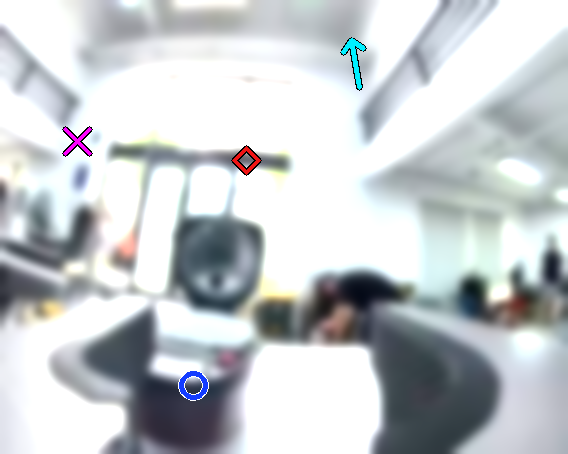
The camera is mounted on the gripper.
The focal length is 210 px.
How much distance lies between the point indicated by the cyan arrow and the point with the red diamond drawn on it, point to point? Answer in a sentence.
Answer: The real-world distance between the point indicated by the cyan arrow and the point with the red diamond drawn on it is approximately 3.38 m.
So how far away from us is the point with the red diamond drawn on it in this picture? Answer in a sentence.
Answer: The point with the red diamond drawn on it appears at a camera distance of 3.40 m.
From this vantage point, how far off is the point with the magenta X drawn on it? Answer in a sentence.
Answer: In camera coordinates, the point with the magenta X drawn on it has a depth of 2.67 m.
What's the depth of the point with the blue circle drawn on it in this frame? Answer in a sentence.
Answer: The depth of the point with the blue circle drawn on it is 0.22 m.
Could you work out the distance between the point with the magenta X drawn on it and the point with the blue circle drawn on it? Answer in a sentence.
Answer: The Euclidean distance from the point with the magenta X drawn on it to the point with the blue circle drawn on it measures 4.96 m.
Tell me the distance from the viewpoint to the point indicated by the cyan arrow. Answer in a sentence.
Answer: Along the camera's viewing axis, the point indicated by the cyan arrow is 3.22 m out.
